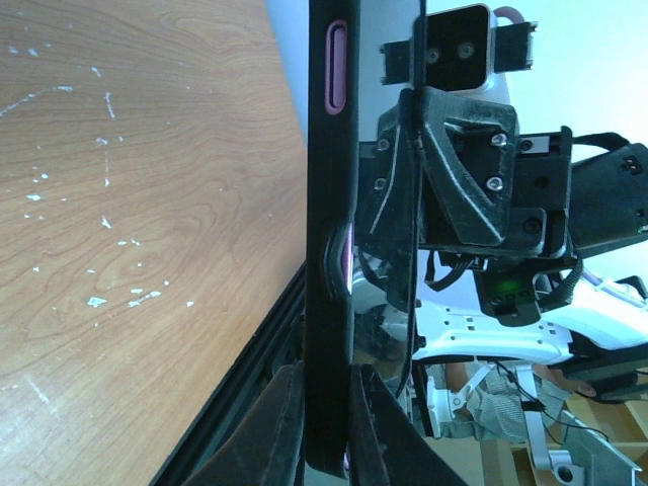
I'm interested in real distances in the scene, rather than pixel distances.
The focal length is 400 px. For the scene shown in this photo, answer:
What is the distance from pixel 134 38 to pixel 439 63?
25.7cm

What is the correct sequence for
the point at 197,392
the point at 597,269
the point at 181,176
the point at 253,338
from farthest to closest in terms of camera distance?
the point at 597,269 → the point at 253,338 → the point at 181,176 → the point at 197,392

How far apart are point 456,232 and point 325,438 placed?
0.121m

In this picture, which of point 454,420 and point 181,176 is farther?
point 454,420

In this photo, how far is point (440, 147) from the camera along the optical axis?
145 millimetres

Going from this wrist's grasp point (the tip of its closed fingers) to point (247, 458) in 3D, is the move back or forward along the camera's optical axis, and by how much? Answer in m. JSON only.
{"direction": "back", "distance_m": 0.040}

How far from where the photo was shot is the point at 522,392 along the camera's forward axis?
77.4 cm

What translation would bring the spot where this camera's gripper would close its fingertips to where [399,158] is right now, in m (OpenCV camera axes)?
(0.026, -0.064, 0.041)

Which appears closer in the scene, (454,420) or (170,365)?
(170,365)

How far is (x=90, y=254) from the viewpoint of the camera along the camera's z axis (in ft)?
0.829

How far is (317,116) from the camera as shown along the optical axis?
0.268 feet

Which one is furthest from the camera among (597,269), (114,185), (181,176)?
(597,269)

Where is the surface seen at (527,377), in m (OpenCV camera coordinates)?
(0.408, 0.263, 0.777)

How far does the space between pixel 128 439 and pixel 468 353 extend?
359 mm

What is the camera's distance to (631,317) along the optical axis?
38.5cm

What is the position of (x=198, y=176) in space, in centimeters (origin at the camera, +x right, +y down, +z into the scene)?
(-11.7, -6.5, 38.1)

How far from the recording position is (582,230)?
0.245 metres

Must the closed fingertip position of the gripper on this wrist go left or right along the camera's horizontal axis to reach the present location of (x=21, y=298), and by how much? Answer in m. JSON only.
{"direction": "left", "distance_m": 0.160}

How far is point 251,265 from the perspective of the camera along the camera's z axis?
449mm

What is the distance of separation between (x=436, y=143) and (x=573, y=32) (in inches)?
24.13

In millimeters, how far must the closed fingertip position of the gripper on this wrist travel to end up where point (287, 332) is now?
401

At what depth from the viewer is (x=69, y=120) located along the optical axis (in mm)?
254

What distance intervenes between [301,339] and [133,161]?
0.983 ft

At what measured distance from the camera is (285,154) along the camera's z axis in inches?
23.77

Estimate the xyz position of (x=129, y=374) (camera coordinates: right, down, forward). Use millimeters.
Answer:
(-129, 88, 265)

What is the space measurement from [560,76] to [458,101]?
58.4 centimetres

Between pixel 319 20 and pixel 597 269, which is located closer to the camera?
pixel 319 20
